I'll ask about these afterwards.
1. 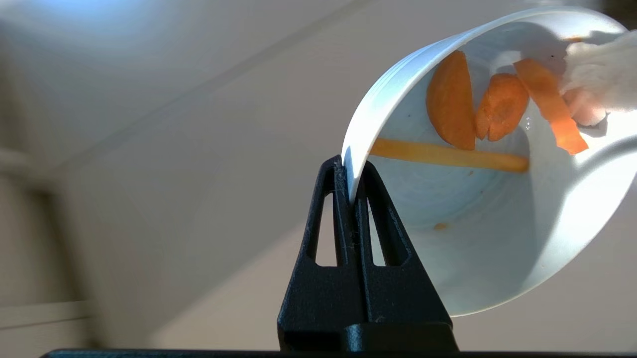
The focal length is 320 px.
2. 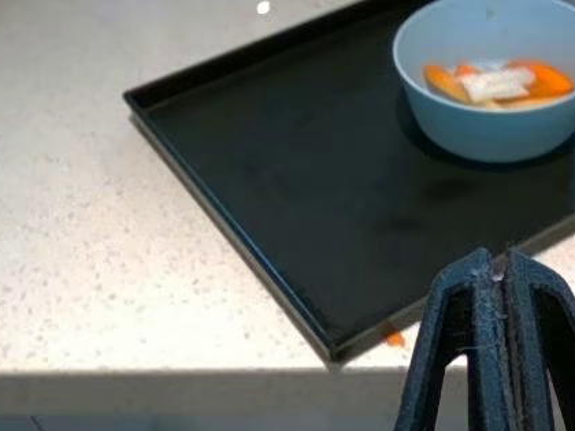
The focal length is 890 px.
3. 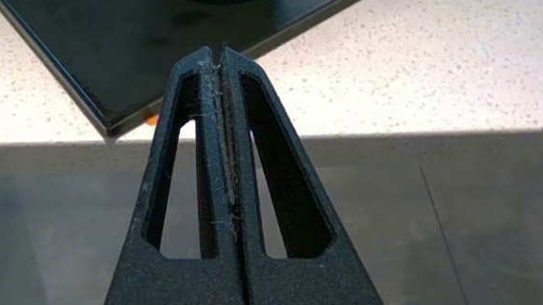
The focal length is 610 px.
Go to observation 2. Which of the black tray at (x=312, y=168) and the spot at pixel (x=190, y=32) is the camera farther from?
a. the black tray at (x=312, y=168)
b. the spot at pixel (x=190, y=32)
b.
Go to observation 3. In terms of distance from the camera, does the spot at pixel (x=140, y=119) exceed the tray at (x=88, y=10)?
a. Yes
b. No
b.
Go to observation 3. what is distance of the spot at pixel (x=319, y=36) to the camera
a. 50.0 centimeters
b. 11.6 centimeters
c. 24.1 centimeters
a.
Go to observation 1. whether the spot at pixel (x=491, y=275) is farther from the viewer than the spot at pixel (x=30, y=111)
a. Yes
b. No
b.
